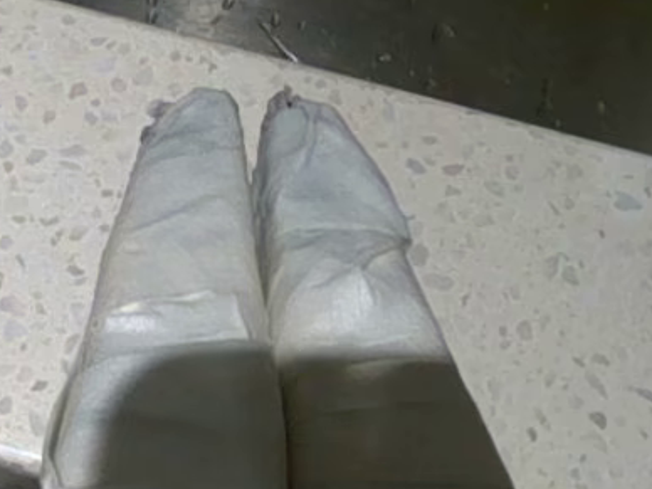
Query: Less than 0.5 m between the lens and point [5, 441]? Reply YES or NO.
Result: YES
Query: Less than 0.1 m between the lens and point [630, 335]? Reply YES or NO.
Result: NO
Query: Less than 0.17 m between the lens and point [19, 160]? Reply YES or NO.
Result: NO
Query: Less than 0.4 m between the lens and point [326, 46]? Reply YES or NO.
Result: NO
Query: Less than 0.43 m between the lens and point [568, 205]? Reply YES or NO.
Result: YES
